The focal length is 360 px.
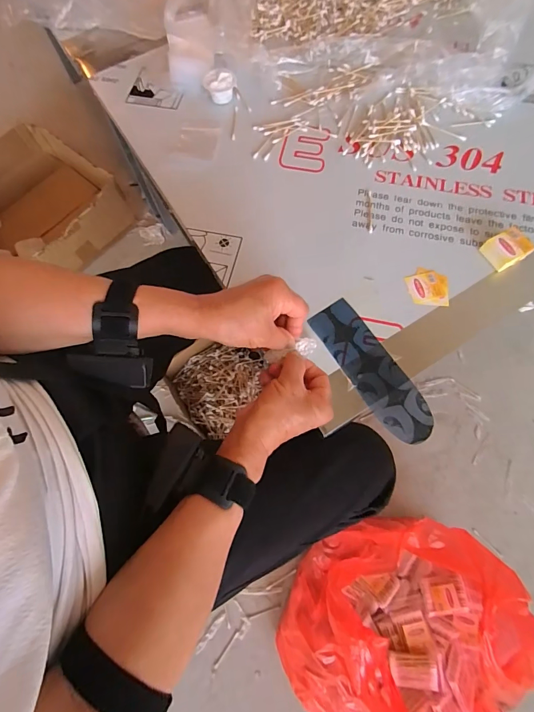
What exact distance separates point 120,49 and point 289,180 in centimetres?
43.9

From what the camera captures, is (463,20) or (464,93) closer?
(464,93)

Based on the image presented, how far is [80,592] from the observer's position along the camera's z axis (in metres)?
0.262

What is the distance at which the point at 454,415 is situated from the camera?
2.858ft

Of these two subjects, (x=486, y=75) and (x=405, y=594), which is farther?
(x=405, y=594)

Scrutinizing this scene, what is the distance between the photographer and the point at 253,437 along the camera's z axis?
0.321 metres

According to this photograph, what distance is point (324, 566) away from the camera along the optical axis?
70.5 cm

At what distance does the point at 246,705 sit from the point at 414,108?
107.5 centimetres

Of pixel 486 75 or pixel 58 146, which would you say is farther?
pixel 58 146

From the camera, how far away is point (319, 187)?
52.8cm

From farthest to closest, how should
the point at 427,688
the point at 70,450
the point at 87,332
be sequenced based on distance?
the point at 427,688, the point at 87,332, the point at 70,450

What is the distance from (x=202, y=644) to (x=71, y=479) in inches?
26.54

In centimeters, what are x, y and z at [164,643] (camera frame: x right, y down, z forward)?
(-6.5, 18.3, 24.0)

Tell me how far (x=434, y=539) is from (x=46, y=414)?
0.590 metres

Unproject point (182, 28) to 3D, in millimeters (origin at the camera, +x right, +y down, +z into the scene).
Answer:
(-138, -534, 573)

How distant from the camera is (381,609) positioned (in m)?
0.655

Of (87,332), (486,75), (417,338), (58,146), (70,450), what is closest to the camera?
(70,450)

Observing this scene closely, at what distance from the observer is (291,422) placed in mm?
338

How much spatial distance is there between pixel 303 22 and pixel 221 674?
3.962 feet

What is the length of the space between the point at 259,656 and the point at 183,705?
161 mm

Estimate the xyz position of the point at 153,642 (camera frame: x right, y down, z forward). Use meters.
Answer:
(-0.072, 0.182, 0.239)

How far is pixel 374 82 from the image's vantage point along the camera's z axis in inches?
22.70

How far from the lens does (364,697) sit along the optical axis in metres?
0.629
